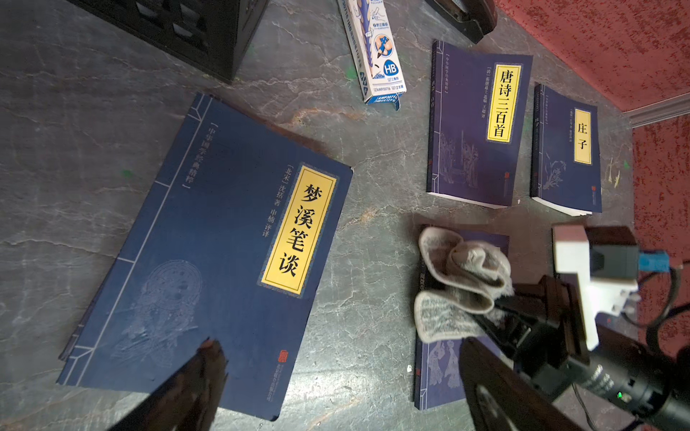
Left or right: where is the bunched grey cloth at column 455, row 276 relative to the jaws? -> Right
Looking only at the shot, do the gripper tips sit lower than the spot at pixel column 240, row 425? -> No
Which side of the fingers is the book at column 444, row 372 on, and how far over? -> 4.5 in right
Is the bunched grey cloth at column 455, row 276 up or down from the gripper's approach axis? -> Down
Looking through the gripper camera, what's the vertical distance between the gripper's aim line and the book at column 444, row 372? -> 7.3 in down
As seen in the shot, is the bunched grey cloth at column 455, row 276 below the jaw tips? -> No
